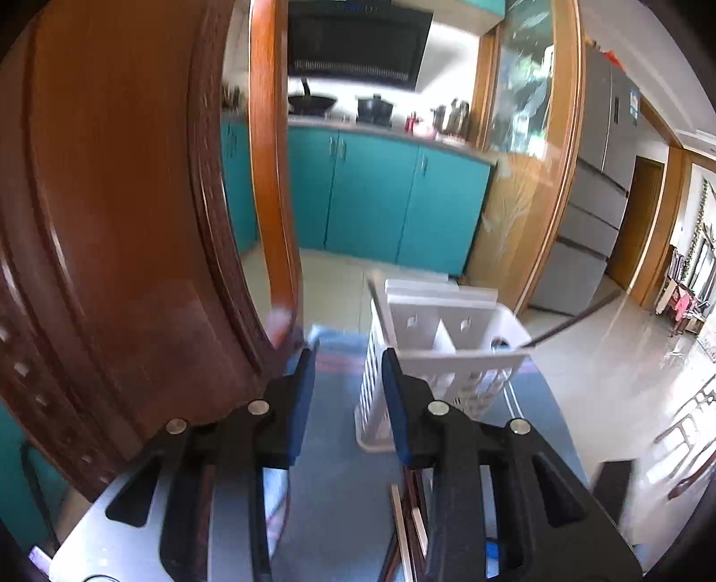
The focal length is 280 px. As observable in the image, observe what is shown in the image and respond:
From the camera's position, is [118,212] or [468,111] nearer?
[118,212]

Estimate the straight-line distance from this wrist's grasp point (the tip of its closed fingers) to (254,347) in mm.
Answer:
102

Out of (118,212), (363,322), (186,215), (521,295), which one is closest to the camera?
(118,212)

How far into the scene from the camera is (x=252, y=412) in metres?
0.074

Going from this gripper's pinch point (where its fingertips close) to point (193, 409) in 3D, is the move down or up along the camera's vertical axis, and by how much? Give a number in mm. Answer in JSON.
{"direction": "down", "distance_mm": 34}

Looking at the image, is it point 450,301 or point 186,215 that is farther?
point 450,301

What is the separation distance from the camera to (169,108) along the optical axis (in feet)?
0.306

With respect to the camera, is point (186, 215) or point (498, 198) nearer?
point (186, 215)

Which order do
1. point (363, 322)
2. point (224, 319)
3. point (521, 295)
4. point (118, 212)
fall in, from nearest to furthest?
point (118, 212) → point (224, 319) → point (521, 295) → point (363, 322)

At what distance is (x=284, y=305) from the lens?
0.294m

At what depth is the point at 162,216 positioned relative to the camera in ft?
0.354

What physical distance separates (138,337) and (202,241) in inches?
2.72

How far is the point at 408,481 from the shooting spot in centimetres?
21.9

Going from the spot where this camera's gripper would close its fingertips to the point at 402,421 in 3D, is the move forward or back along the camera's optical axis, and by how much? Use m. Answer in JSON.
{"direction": "back", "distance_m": 0.055}

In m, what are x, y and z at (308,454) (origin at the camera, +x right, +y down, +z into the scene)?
(-0.038, 0.164, 0.235)

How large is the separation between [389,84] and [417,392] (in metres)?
1.941

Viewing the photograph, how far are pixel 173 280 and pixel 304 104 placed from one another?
158.4 cm

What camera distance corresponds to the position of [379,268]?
160.2 centimetres

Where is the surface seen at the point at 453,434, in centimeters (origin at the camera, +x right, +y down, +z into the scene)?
(2.9, 4.0, 6.4)

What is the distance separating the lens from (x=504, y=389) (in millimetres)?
321

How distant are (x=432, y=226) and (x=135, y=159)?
5.017 feet

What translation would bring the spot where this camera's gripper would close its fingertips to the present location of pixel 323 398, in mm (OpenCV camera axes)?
(-27, 91, 168)

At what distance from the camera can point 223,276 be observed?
16.1 centimetres

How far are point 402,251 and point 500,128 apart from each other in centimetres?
96.8

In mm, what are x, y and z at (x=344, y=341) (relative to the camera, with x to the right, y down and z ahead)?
(-2, 74, 380)

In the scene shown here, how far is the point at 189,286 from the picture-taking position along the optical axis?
0.439 ft

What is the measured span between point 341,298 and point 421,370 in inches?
44.05
